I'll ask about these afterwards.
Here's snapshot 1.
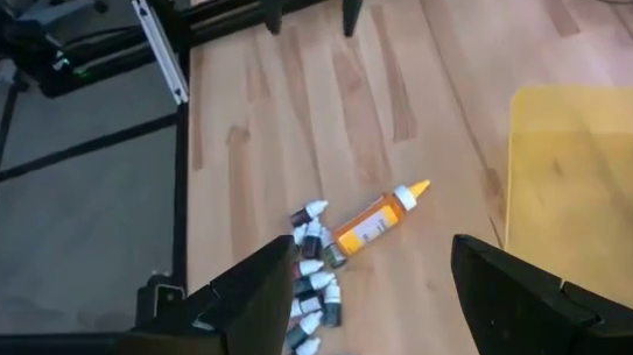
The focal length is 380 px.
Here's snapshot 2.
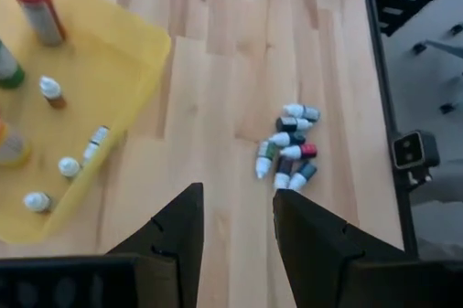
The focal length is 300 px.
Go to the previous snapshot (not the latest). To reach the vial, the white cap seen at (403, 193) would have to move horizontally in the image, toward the left.
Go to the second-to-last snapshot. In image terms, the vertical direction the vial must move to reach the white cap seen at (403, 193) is up.
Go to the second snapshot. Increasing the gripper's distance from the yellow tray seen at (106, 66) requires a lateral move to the right.
